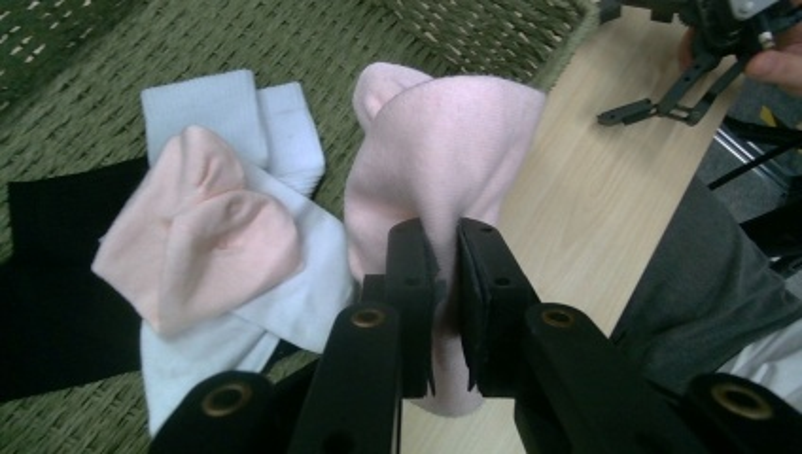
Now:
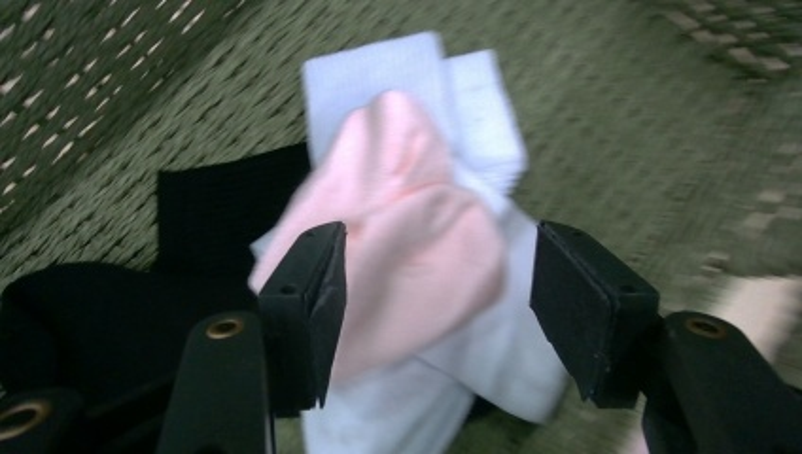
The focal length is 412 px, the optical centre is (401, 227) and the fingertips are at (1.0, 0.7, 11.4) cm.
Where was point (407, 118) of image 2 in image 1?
[205, 146]
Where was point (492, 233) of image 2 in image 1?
[287, 223]
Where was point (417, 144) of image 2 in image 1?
[212, 164]
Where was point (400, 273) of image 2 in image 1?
[210, 254]
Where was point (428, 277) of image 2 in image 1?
[235, 256]
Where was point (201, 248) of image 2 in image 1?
[53, 244]
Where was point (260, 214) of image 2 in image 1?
[105, 215]
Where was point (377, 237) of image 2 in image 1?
[184, 230]
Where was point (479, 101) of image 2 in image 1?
[290, 121]
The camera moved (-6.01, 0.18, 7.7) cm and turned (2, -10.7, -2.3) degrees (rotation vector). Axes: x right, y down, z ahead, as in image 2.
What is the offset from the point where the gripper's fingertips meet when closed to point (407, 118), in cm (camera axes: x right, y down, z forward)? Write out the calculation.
Same point in image 1: (205, 146)
Lens distortion: small
Without the rotation = (205, 146) rotated by (-2, 10.7, 2.3) degrees = (296, 160)
Parallax in x = 296 - 407 = -111 px
Pixels from centre = 296 - 401 = -105 px
Depth = (focal length · move right - pixels from centre · move ahead) / parallax = (412 · (-6.01) - (-105) · 7.7) / (-111) = (-2476.12 - (-808.5)) / (-111) = -1667.62 / (-111) = 15.0 cm
Right of the camera = (x - centre x) · depth / focal length = (407 - 401) · 15.0 / 412 = 0.2 cm
Down from the camera = (y - centre y) · depth / focal length = (118 - 227) · 15.0 / 412 = -4.0 cm
From the fingertips = (right, down, depth) - fingertips = (0.2, -4.0, 15.0) - (1.0, 0.7, 11.4) = (-0.8, -4.7, 3.6) cm
Would closing now pinch that exact spot? no
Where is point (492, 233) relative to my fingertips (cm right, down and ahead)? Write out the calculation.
Same point in image 1: (287, 223)
Lens distortion: small
Without the rotation = (287, 223) rotated by (-2, 10.7, 2.3) degrees = (367, 234)
Parallax in x = 367 - 492 = -125 px
Pixels from centre = 367 - 401 = -34 px
Depth = (focal length · move right - pixels from centre · move ahead) / parallax = (412 · (-6.01) - (-34) · 7.7) / (-125) = (-2476.12 - (-261.8)) / (-125) = -2214.32 / (-125) = 17.7 cm
Right of the camera = (x - centre x) · depth / focal length = (492 - 401) · 17.7 / 412 = 3.9 cm
Down from the camera = (y - centre y) · depth / focal length = (233 - 227) · 17.7 / 412 = 0.3 cm
From the fingertips = (right, down, depth) - fingertips = (3.9, 0.3, 17.7) - (1.0, 0.7, 11.4) = (2.9, -0.4, 6.3) cm
Would closing now pinch that exact spot? no
